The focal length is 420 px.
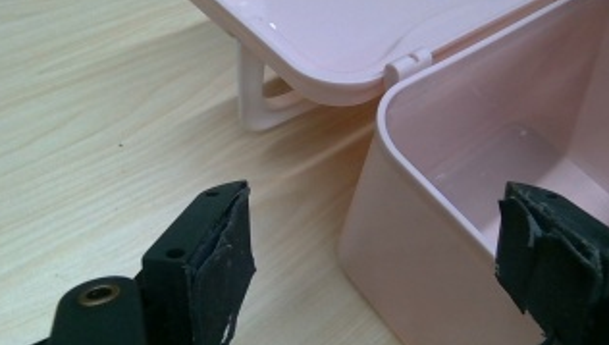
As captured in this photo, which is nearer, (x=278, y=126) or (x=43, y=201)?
(x=43, y=201)

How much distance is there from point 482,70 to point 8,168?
27.9 centimetres

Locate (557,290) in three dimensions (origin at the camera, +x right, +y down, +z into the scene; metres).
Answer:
(0.048, 0.022, 0.074)

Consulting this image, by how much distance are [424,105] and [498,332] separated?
0.100 m

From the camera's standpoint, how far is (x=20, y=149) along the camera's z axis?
0.278 metres

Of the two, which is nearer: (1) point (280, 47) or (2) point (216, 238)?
(2) point (216, 238)

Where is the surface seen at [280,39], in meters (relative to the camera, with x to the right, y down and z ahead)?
(-0.011, -0.064, 0.206)

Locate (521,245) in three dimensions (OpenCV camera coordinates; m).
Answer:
(0.047, 0.016, 0.086)

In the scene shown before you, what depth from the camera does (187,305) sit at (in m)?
0.069

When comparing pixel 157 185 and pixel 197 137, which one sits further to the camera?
pixel 197 137

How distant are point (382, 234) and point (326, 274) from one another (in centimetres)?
7.8

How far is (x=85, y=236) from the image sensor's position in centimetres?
25.0

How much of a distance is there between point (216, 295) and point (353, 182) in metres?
0.216

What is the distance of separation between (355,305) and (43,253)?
177mm

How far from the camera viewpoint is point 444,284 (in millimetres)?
159

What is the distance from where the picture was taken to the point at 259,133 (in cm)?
30.2

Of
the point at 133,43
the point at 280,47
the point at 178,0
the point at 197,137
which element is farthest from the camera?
the point at 178,0

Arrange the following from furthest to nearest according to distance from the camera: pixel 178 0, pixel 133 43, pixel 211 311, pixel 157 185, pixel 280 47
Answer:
pixel 178 0, pixel 133 43, pixel 157 185, pixel 280 47, pixel 211 311

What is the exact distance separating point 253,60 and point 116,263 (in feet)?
0.447

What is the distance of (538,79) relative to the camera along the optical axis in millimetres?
273

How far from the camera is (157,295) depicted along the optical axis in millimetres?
70

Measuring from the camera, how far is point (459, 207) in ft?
0.913

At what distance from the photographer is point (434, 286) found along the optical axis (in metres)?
0.166
